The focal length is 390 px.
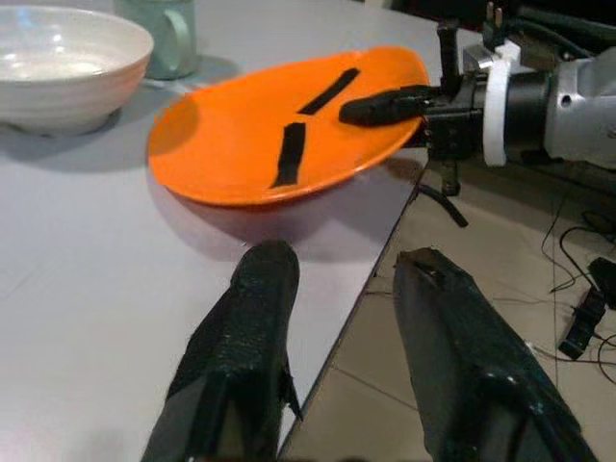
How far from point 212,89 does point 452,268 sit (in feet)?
1.059

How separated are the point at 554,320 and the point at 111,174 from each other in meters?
1.185

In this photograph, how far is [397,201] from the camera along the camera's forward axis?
0.920 feet

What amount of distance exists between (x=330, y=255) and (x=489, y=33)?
19.2 centimetres

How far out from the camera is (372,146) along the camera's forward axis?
0.854 feet

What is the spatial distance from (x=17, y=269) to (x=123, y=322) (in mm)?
70

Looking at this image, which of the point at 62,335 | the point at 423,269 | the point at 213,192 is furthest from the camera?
the point at 213,192

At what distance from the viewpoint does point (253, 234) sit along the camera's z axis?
244 mm

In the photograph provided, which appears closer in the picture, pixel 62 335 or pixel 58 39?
pixel 62 335

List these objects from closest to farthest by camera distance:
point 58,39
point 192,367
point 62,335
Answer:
1. point 192,367
2. point 62,335
3. point 58,39

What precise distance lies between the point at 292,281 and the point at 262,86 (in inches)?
12.41

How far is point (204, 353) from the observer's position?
61mm

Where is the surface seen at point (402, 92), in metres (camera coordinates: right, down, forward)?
(0.061, -0.092, 0.259)

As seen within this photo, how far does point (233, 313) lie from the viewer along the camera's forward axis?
66 mm

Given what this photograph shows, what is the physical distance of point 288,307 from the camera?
73mm

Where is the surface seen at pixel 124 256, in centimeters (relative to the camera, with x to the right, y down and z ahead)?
(-10.6, 1.4, 22.3)

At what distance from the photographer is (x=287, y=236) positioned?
0.246 metres

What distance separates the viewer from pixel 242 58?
460 millimetres

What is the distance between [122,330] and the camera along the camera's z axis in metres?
0.190

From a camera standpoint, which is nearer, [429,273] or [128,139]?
[429,273]

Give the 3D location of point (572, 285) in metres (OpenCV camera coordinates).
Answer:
(0.790, 0.163, 1.178)

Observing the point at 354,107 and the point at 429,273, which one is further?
the point at 354,107

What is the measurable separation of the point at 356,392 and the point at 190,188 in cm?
73.3
